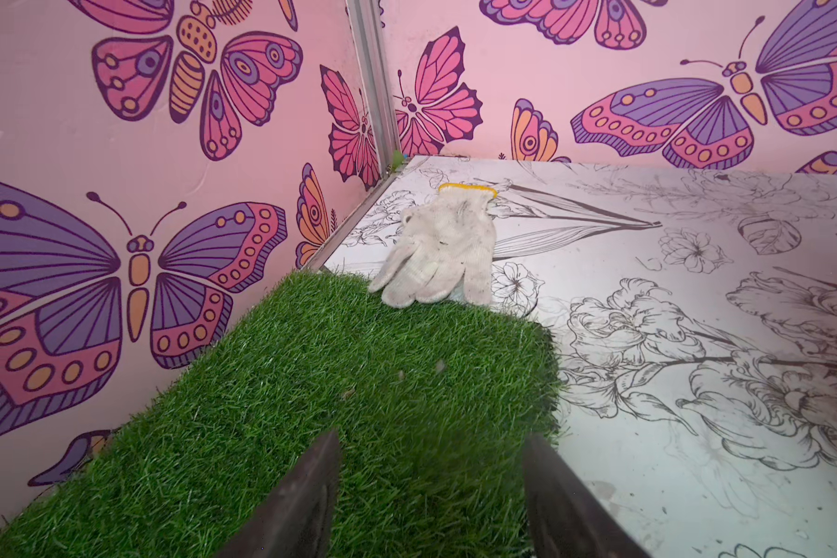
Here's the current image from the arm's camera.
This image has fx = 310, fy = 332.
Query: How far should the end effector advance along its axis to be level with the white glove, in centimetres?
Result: 25.7 cm
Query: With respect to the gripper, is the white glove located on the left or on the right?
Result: right
